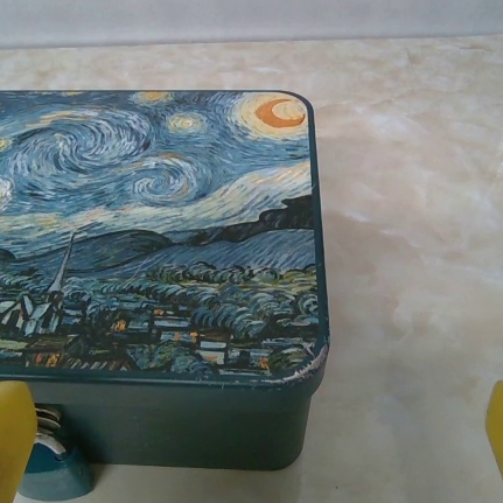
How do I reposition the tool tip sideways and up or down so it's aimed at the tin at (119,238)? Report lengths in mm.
42 to the left, 10 up

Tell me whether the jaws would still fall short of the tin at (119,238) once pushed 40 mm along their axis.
yes

